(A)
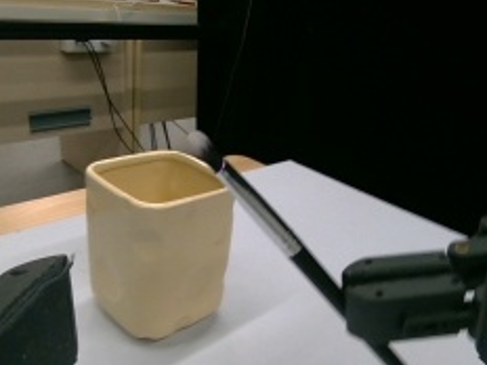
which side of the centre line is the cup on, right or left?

left

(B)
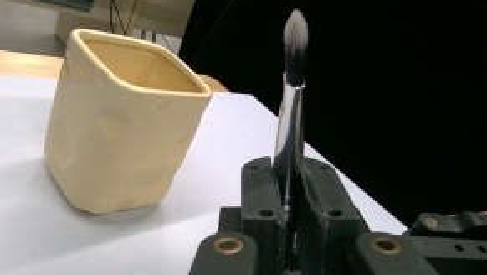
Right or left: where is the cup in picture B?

left

